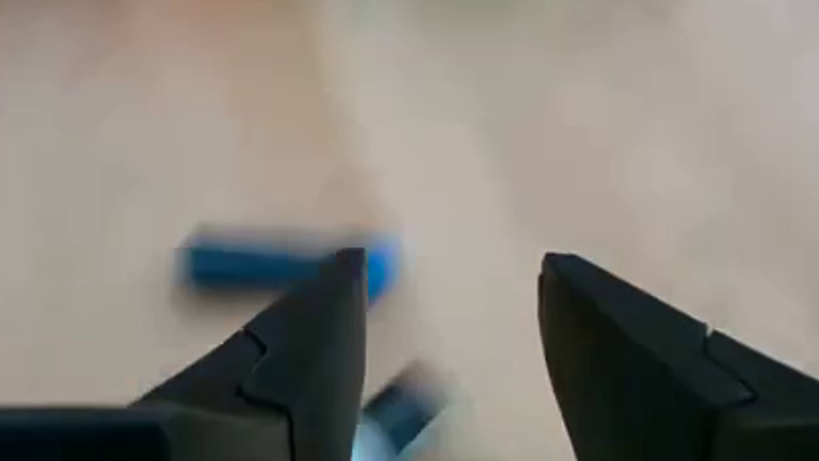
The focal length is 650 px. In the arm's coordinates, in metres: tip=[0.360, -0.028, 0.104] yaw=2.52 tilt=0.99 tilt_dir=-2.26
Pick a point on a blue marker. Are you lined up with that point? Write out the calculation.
Blue marker: at (284, 264)
Going straight down, the gripper lands at: (397, 413)
Gap right in the image ~ -0.035 m
Gap up in the image ~ 0.044 m
Image right, in the arm's axes = (cos(yaw), sin(yaw)) = (cos(2.52), sin(2.52)) = (-0.813, 0.582)
Image up, in the arm's axes = (-sin(yaw), cos(yaw)) = (-0.582, -0.813)
Move = gap right * image right + gap up * image up = -0.035 * (-0.813, 0.582) + 0.044 * (-0.582, -0.813) = (0.003, -0.056) m
Target = tip + move = (0.360, -0.028) + (0.003, -0.056) = (0.363, -0.084) m
Distance to move = sqrt(0.003**2 + (-0.056)**2) = 0.056 m
Lined up (within 0.02 m)? 0.056 >= 0.02, so no
